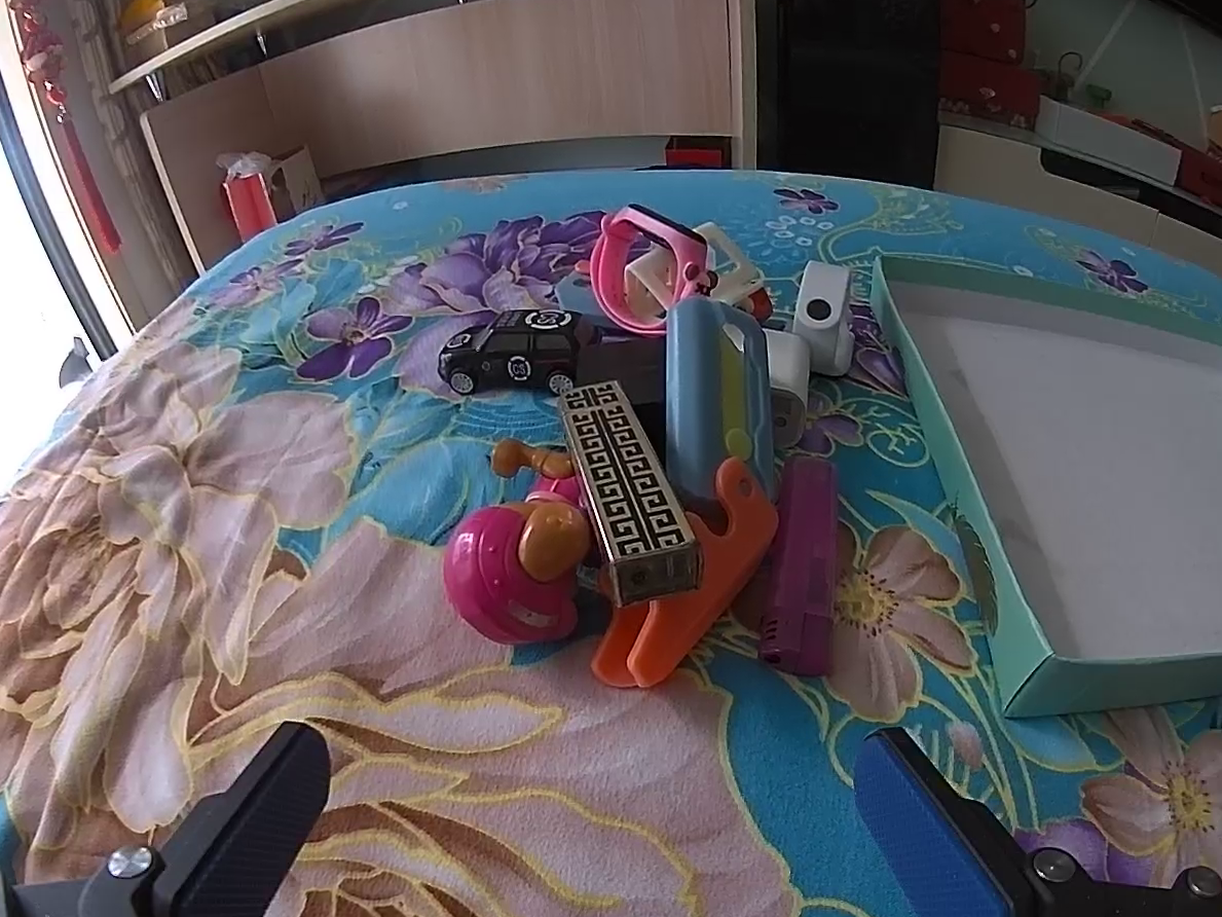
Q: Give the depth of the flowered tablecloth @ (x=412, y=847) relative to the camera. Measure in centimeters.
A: ~14.5 cm
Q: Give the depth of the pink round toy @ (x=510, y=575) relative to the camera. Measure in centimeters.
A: ~16.0 cm
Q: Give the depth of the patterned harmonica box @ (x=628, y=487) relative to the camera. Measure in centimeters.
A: ~15.5 cm
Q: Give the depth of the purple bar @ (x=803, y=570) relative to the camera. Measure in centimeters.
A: ~17.9 cm
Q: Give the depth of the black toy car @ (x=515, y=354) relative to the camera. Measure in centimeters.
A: ~25.4 cm
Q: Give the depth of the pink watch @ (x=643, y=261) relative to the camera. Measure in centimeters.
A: ~24.5 cm
